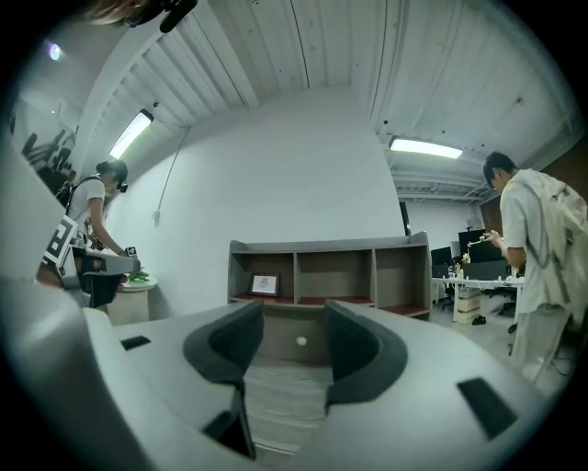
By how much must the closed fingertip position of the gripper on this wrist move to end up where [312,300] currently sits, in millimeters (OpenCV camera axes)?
(86, 229, 448)

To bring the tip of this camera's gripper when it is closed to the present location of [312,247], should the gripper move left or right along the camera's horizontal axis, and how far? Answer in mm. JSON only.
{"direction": "right", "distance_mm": 94}

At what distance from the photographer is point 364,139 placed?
2.476 feet

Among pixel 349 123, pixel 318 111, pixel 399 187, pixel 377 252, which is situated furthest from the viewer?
pixel 399 187

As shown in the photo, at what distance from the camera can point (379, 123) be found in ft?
4.31

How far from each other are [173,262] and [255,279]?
741 mm

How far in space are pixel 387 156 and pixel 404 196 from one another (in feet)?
5.37

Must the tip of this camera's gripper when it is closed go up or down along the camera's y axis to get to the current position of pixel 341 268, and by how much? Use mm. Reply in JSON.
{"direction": "down", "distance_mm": 105}

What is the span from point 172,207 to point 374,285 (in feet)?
4.94

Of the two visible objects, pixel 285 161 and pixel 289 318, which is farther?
pixel 285 161

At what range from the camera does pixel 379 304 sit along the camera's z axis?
21.33 inches

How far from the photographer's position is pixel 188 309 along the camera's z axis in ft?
2.42

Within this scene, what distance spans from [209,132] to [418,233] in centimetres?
184.1

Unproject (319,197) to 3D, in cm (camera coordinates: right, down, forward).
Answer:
(13.4, -19.7, 72.3)

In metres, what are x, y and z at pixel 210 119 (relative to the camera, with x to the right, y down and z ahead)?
(-0.962, -1.325, 1.182)

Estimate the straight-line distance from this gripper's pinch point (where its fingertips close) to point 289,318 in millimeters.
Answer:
614

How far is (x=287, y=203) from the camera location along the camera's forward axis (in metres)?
0.75

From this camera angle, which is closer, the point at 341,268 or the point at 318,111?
the point at 341,268

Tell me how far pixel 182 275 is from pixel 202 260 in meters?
0.23

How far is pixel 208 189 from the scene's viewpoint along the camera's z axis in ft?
2.97

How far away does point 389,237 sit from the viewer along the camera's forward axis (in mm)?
586

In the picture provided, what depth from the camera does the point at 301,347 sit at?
1.849ft

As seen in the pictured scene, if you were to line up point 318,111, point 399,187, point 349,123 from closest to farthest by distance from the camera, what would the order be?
point 349,123 < point 318,111 < point 399,187

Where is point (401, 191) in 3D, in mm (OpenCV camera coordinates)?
(2580, -1020, 2796)

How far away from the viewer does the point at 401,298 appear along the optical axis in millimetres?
522

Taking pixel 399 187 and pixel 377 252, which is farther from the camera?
pixel 399 187

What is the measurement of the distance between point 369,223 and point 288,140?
75.6cm
